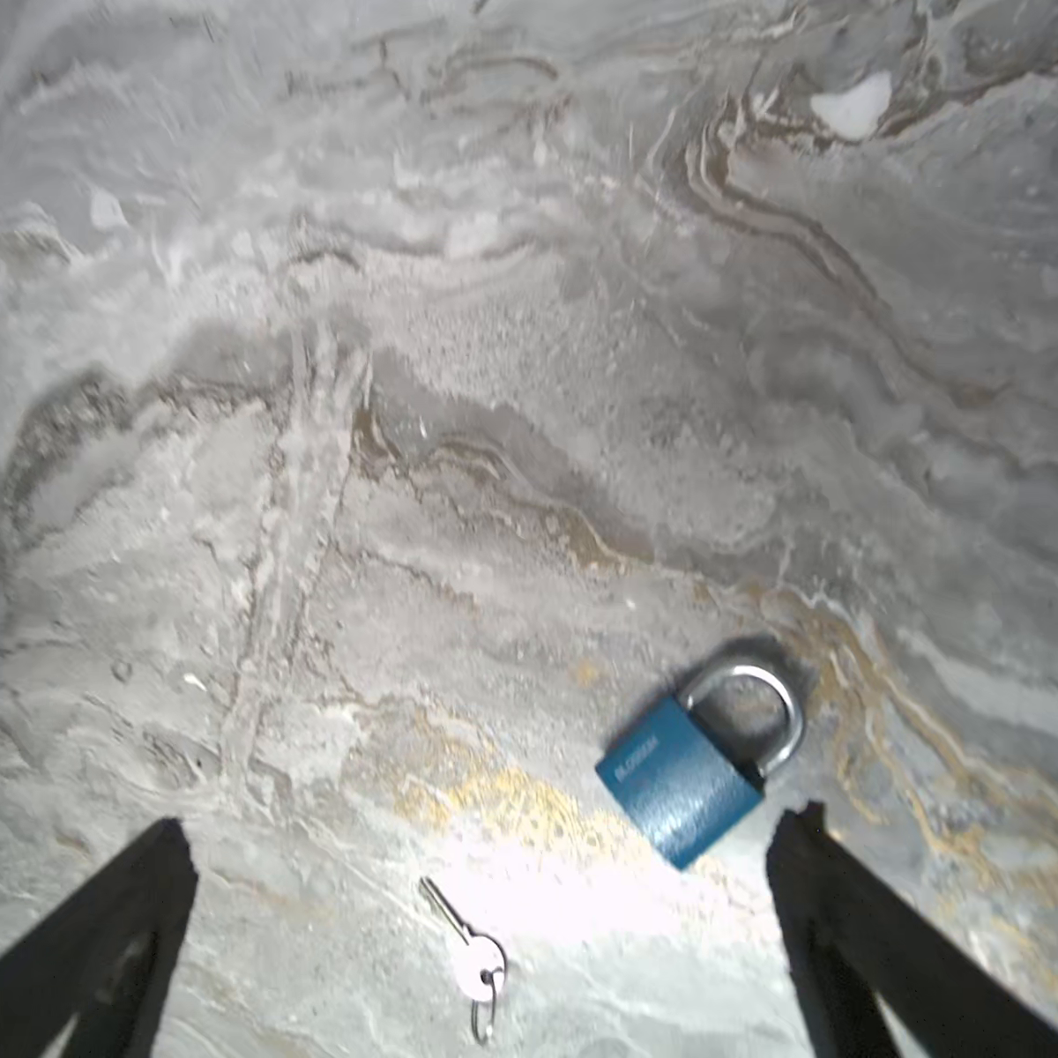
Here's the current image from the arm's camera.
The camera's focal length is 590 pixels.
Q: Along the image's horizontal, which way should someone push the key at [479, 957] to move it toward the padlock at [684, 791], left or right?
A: right
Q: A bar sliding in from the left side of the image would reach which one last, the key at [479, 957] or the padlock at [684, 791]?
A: the padlock
